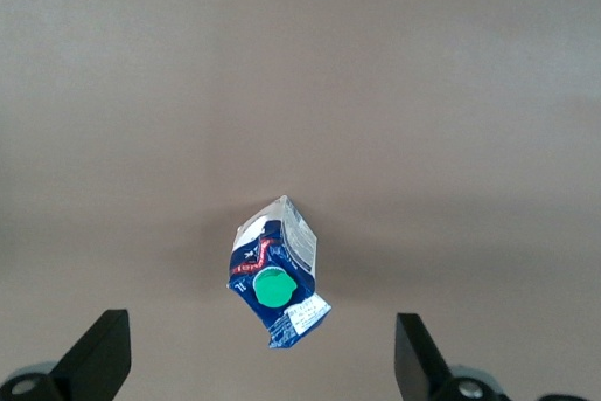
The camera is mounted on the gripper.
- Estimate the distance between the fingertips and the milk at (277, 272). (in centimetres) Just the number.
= 21.1
